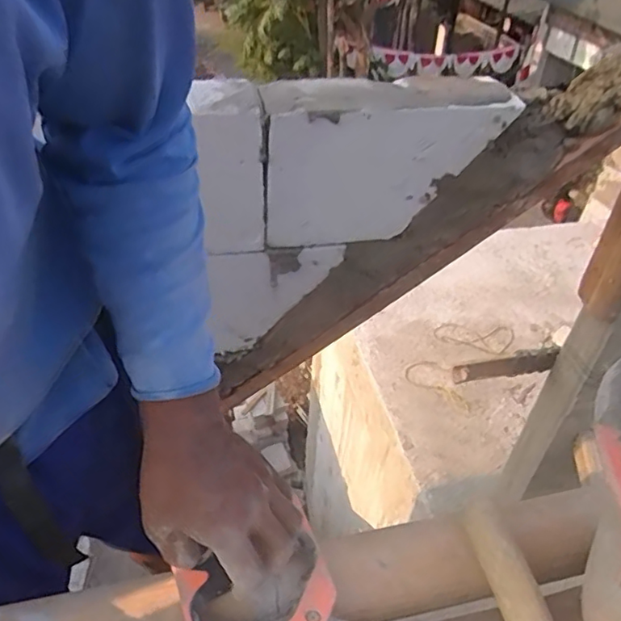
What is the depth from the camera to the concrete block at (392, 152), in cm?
82.9
